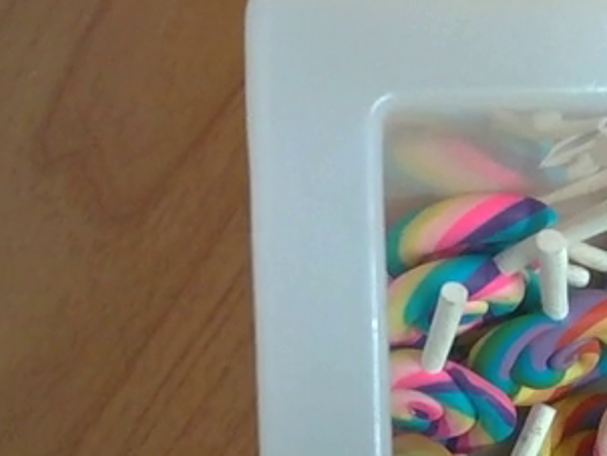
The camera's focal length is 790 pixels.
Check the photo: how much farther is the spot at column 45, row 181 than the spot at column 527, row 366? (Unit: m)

0.027 metres

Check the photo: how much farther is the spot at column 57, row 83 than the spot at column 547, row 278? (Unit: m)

0.035 metres

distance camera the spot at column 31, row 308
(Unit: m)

0.137 metres

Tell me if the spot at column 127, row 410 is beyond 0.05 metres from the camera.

Yes

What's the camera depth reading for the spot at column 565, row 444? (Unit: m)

0.118 metres

